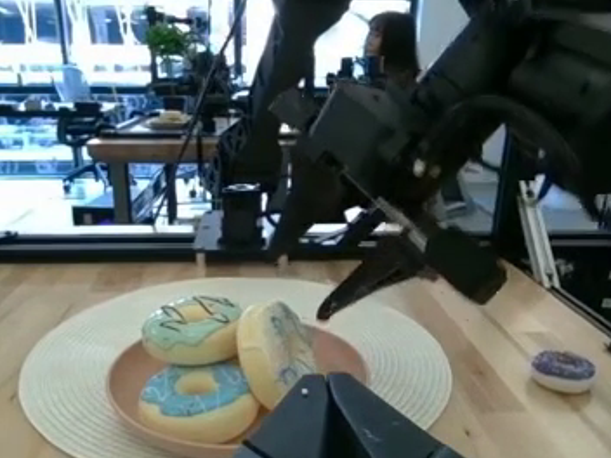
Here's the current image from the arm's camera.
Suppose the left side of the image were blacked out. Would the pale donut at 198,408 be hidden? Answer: Yes.
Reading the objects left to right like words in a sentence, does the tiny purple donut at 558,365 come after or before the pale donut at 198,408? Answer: After.
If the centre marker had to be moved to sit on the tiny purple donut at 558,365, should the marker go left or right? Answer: Right.
